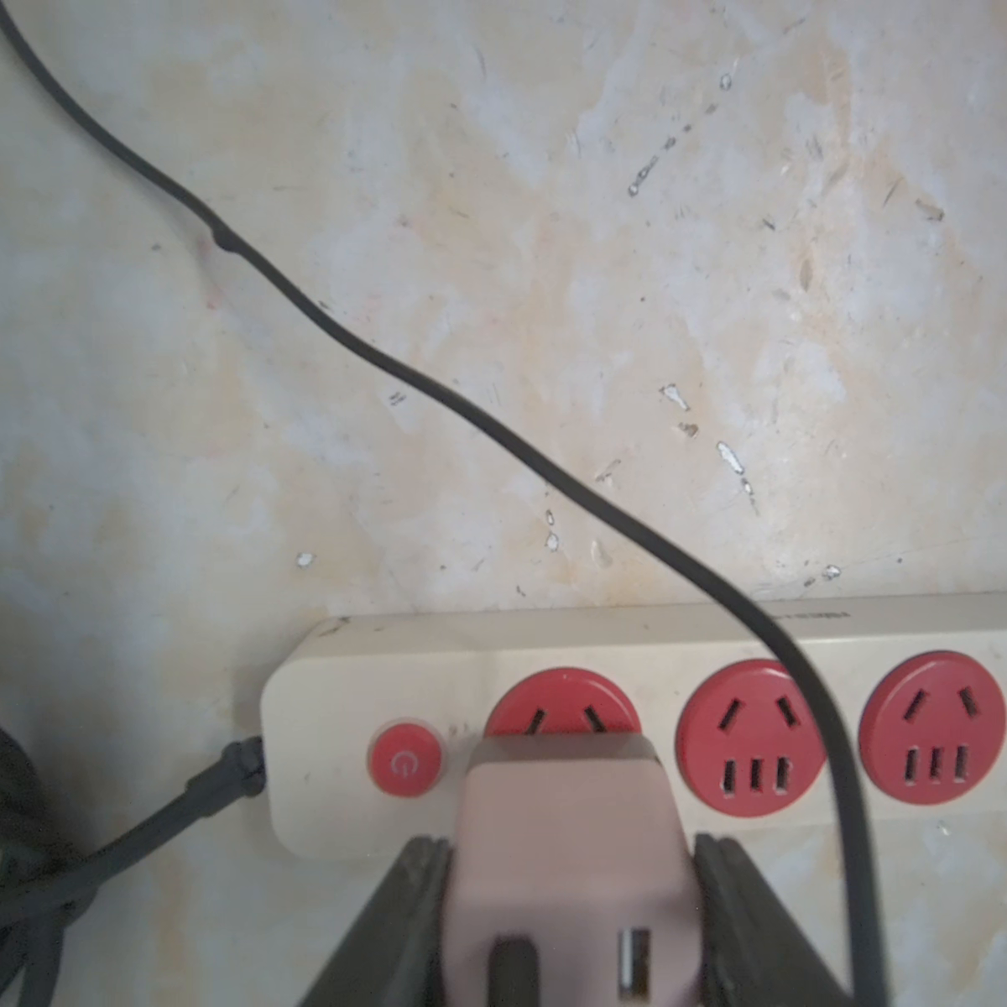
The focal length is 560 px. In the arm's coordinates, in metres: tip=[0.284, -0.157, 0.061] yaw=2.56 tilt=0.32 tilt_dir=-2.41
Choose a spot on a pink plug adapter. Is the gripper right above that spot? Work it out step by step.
Pink plug adapter: at (569, 838)
Going straight down, the gripper lands at: (552, 849)
Gap right in the image: about 0.001 m
Gap up in the image: about 0.009 m
Image right, in the arm's axes = (cos(yaw), sin(yaw)) = (cos(2.56), sin(2.56)) = (-0.836, 0.549)
Image up, in the arm's axes = (-sin(yaw), cos(yaw)) = (-0.549, -0.836)
Move = gap right * image right + gap up * image up = 0.001 * (-0.836, 0.549) + 0.009 * (-0.549, -0.836) = (-0.006, -0.007) m
Target = tip + move = (0.284, -0.157) + (-0.006, -0.007) = (0.278, -0.164) m
Length of the move = sqrt((-0.006)^2 + (-0.007)^2) = 0.009 m
Lined up (within 0.02 m)? 0.009 < 0.02, so yes
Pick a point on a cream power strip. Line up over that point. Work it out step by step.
Cream power strip: at (949, 633)
Going straight down, the gripper lands at: (552, 849)
Gap right in the image: about 0.093 m
Gap up in the image: about 0.022 m
Image right, in the arm's axes = (cos(yaw), sin(yaw)) = (cos(2.56), sin(2.56)) = (-0.836, 0.549)
Image up, in the arm's axes = (-sin(yaw), cos(yaw)) = (-0.549, -0.836)
Move = gap right * image right + gap up * image up = 0.093 * (-0.836, 0.549) + 0.022 * (-0.549, -0.836) = (-0.090, 0.033) m
Target = tip + move = (0.284, -0.157) + (-0.090, 0.033) = (0.194, -0.124) m
Length of the move = sqrt((-0.090)^2 + 0.033^2) = 0.096 m
Lined up before moving (within 0.02 m)? 0.096 >= 0.02, so no
